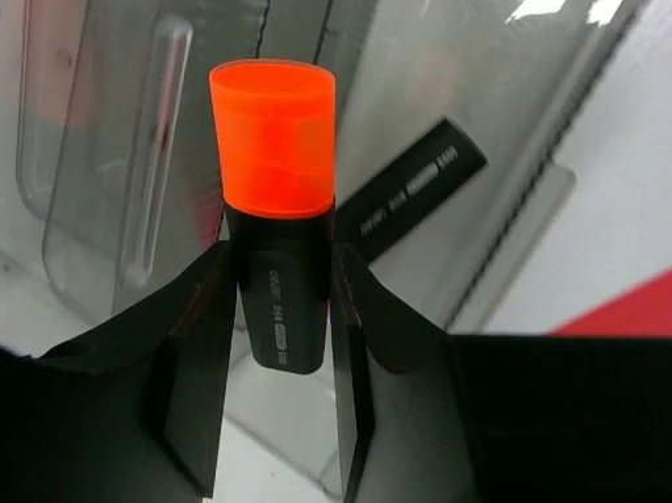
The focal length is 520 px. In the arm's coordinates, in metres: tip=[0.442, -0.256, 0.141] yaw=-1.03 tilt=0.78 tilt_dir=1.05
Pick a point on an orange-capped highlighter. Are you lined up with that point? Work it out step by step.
Orange-capped highlighter: pixel (275, 105)
Going straight down, the gripper lands at: (358, 203)
Gap right in the image ≈ 0.018 m (as if seen from straight overhead; perspective puts the point's pixel left of the landing spot)
Gap up in the image ≈ 0.044 m
Image right, in the arm's axes = (cos(yaw), sin(yaw)) = (cos(-1.03), sin(-1.03)) = (0.515, -0.857)
Image up, in the arm's axes = (-sin(yaw), cos(yaw)) = (0.857, 0.515)
Move = gap right × image right + gap up × image up = 0.018 × (0.515, -0.857) + 0.044 × (0.857, 0.515) = (0.047, 0.007) m
Target = tip + move = (0.442, -0.256) + (0.047, 0.007) = (0.489, -0.249) m
Length of the move = √(0.047² + 0.007²) = 0.048 m
Lined up (within 0.02 m)? 0.048 ≥ 0.02, so no
